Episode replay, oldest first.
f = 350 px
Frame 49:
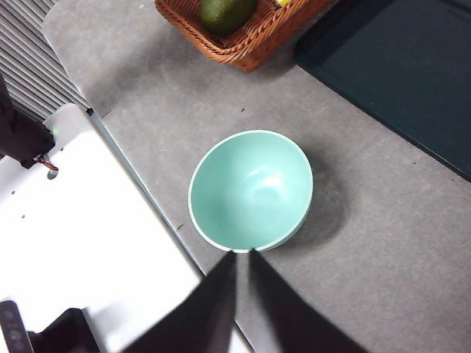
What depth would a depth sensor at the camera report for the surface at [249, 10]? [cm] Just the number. 46.3
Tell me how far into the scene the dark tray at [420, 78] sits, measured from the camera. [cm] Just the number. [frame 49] 35.6
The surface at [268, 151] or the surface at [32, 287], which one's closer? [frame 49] surface at [268, 151]
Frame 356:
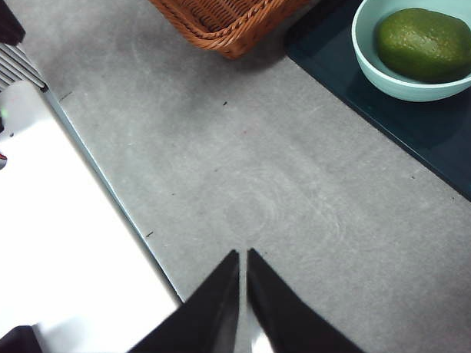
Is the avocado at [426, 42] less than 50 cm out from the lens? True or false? true
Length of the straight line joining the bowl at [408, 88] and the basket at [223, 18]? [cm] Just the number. 23.3
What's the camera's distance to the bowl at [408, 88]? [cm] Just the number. 27.5
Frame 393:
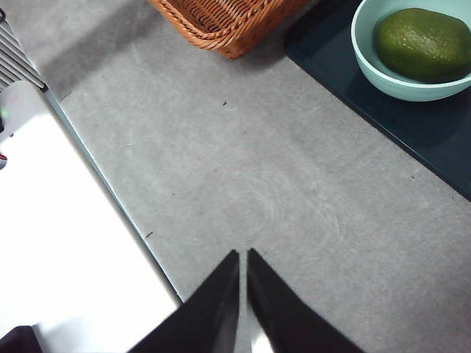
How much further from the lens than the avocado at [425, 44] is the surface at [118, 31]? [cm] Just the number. 17.2
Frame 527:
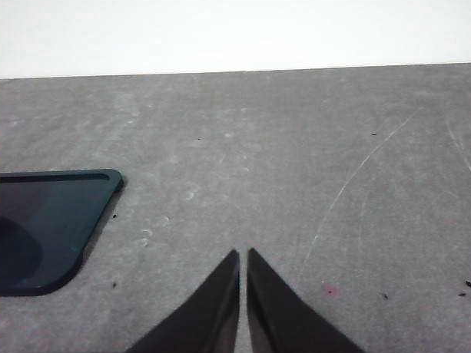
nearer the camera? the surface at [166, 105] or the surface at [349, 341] surface at [349, 341]
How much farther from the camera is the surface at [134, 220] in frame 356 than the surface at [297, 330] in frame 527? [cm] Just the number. 28.5
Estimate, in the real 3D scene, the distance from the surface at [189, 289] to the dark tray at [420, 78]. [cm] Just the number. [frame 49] 32.3
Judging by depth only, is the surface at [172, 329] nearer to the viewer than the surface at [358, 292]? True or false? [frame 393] true
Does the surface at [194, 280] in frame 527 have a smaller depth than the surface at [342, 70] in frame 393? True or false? true
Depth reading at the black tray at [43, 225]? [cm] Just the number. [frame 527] 32.1
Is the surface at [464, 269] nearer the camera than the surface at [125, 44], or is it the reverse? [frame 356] surface at [464, 269]
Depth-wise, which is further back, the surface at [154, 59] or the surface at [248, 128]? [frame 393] surface at [154, 59]
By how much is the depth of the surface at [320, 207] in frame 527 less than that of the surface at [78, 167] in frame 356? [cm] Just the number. 7.1
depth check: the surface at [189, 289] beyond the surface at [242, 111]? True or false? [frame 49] false
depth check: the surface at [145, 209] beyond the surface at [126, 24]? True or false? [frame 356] false
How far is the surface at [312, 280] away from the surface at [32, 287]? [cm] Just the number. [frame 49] 34.2
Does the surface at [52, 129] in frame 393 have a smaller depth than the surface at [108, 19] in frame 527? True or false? true
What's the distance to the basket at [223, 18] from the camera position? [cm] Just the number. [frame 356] 40.9
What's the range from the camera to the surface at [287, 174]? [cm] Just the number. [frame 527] 37.3
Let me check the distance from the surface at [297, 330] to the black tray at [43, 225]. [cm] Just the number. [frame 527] 31.1
